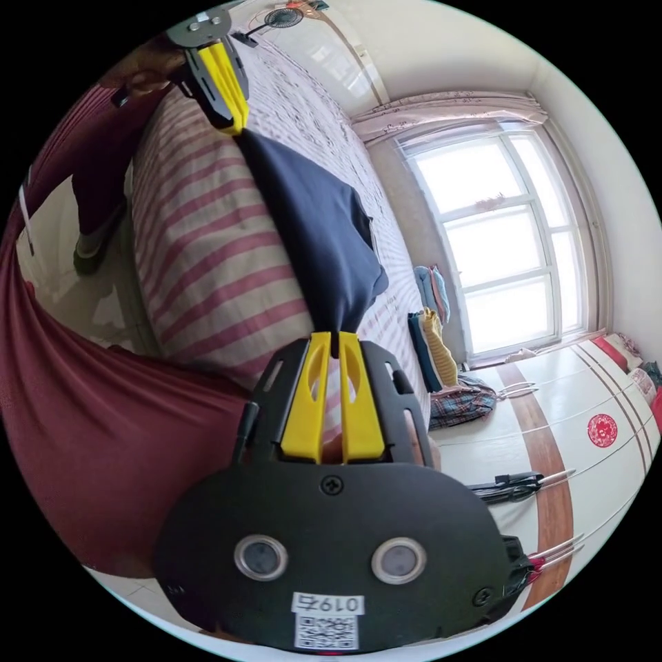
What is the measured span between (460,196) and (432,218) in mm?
528

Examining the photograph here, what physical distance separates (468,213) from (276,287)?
8.485 ft

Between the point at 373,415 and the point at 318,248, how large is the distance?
16.6cm

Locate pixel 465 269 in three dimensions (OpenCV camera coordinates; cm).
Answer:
(160.6, -79.5, 193.4)

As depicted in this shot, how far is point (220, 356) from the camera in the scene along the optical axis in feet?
0.579

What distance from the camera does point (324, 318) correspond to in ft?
0.651

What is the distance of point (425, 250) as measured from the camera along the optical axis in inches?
74.58

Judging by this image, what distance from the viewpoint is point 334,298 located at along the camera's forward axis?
19.0 cm

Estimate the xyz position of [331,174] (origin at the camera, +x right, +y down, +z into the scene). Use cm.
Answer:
(-0.3, -30.5, 29.2)

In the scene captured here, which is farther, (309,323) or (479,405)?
(479,405)

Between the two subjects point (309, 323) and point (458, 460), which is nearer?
point (309, 323)

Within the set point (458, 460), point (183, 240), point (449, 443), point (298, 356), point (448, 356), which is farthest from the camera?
point (449, 443)

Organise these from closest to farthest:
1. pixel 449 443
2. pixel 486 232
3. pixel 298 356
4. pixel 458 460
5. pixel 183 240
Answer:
pixel 298 356 → pixel 183 240 → pixel 458 460 → pixel 449 443 → pixel 486 232

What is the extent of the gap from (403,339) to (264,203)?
551 mm

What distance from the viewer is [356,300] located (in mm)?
218

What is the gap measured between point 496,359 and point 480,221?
1715 mm

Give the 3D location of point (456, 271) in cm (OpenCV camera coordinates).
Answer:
(145.0, -74.6, 192.0)

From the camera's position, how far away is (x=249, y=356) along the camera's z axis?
17.7 centimetres

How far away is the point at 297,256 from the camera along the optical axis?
0.183 metres

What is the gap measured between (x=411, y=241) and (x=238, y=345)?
7.394ft

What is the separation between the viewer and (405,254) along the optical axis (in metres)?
1.524

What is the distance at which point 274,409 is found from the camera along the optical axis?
0.071 m

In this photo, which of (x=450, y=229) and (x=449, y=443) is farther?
(x=450, y=229)
